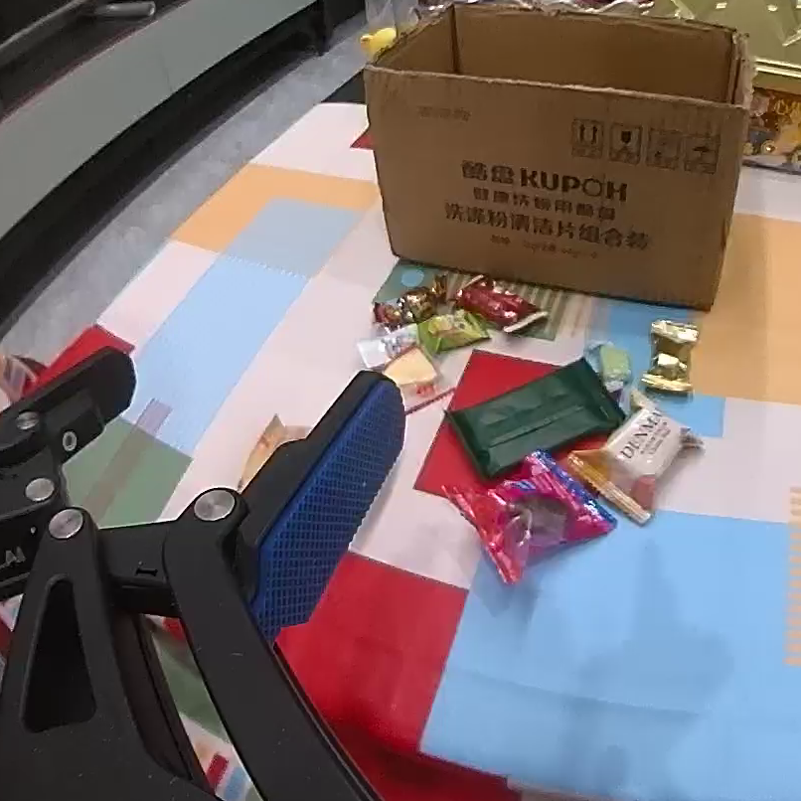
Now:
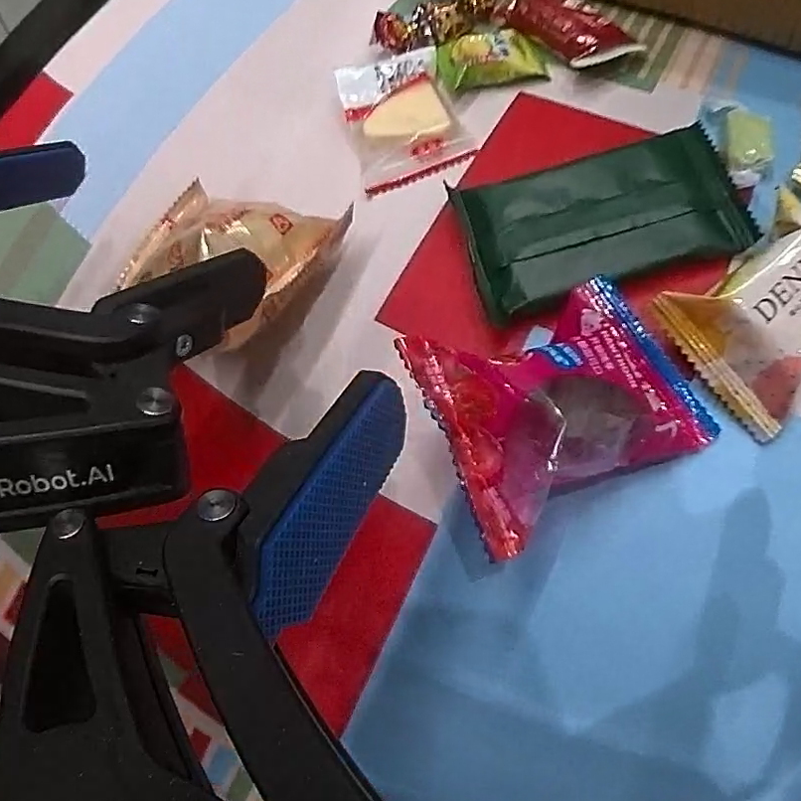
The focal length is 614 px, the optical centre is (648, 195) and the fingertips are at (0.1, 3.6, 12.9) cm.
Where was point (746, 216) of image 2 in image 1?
[616, 407]
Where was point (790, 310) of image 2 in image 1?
[641, 451]
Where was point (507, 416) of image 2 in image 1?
[500, 517]
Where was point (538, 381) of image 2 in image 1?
[513, 497]
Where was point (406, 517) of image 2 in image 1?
[448, 587]
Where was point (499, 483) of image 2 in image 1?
[503, 548]
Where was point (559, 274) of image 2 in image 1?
[515, 451]
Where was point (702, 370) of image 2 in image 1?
[600, 490]
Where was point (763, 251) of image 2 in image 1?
[624, 424]
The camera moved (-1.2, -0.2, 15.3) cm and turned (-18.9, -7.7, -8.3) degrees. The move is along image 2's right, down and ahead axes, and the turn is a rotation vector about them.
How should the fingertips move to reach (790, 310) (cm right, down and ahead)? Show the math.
Same point in image 1: (641, 451)
Lens distortion: too large to triangulate
Estimated depth ≈ 15.8 cm
Right of the camera ≈ 3.8 cm
Down from the camera ≈ 3.1 cm
From the fingertips = (right, down, depth) − fingertips = (3.8, 3.1, 15.8) − (0.1, 3.6, 12.9) = (3.7, -0.5, 2.9) cm
Is that point where the fingertips would close? no
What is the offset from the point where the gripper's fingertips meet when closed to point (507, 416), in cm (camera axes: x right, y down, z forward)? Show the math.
Same point in image 1: (500, 517)
Lens distortion: too large to triangulate
Estimated depth ≈ 12.8 cm
Right of the camera ≈ -3.1 cm
Down from the camera ≈ 4.9 cm
From the fingertips = (right, down, depth) − fingertips = (-3.1, 4.9, 12.8) − (0.1, 3.6, 12.9) = (-3.2, 1.3, -0.1) cm
Is that point where the fingertips would close? maybe
